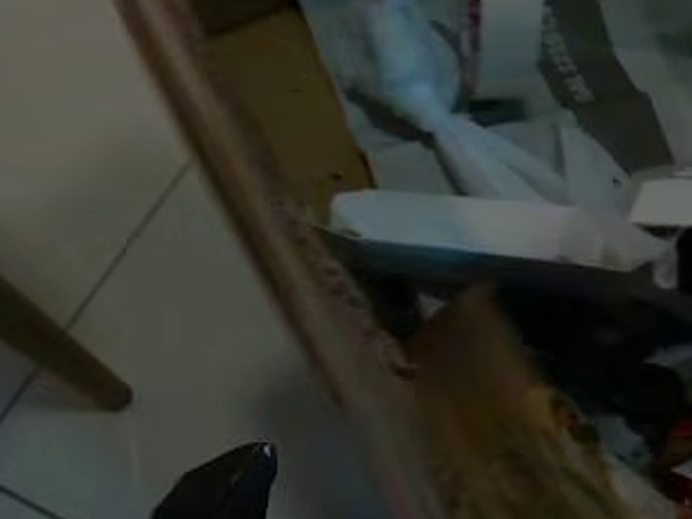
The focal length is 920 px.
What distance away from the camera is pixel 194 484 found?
0.319 ft

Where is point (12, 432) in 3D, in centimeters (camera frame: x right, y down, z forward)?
(-30.1, 15.7, 84.0)

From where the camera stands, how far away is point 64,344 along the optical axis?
76.5 centimetres

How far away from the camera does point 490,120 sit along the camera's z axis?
319mm

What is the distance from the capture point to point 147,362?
2.825 ft

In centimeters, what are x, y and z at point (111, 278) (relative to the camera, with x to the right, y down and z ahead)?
(-22.4, 2.0, 89.7)

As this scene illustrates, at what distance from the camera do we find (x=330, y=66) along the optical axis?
0.331 metres

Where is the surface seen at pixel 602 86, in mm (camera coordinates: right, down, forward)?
(90, -60, 319)

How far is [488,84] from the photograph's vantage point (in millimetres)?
312

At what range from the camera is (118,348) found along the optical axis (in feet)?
2.854

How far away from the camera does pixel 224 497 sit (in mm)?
91

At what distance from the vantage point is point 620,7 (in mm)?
329
